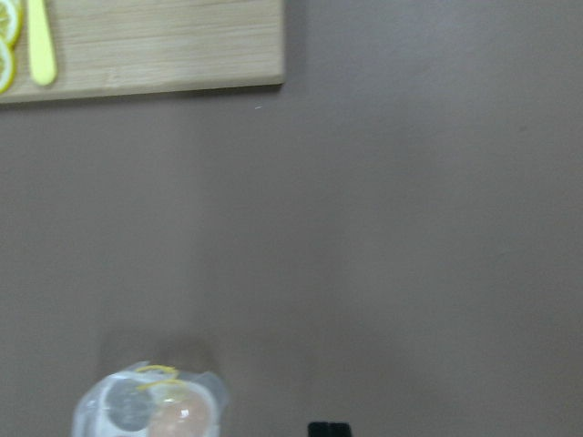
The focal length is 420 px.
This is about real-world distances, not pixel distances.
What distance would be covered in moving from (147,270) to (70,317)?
0.276 feet

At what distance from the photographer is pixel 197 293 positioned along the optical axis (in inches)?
14.21

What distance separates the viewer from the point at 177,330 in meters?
0.36

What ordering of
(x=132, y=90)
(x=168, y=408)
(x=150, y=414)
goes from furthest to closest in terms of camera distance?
1. (x=132, y=90)
2. (x=150, y=414)
3. (x=168, y=408)

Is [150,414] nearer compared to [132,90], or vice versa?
[150,414]

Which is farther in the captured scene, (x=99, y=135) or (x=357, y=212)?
(x=99, y=135)

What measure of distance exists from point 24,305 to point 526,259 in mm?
432

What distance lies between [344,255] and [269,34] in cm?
18.9

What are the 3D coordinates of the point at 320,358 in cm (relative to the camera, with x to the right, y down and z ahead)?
(2.3, 11.6, 34.6)

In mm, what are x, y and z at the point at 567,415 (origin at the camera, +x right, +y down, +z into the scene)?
(210, 152, 320)

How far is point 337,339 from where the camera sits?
0.34m

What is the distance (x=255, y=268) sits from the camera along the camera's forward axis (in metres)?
0.35

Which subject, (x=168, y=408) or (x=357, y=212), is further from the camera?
(x=357, y=212)

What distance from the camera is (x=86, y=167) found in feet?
1.23

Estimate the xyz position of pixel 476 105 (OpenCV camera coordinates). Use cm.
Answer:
(14.6, -8.9, 33.3)

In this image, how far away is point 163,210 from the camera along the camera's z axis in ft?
1.20

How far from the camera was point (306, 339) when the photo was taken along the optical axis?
348 mm

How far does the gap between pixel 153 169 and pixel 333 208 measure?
16.1 cm

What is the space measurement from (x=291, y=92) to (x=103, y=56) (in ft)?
0.53

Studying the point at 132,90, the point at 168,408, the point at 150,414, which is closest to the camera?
the point at 168,408

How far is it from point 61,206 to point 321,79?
256mm

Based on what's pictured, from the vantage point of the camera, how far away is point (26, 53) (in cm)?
36.6

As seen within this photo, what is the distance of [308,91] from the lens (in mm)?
351
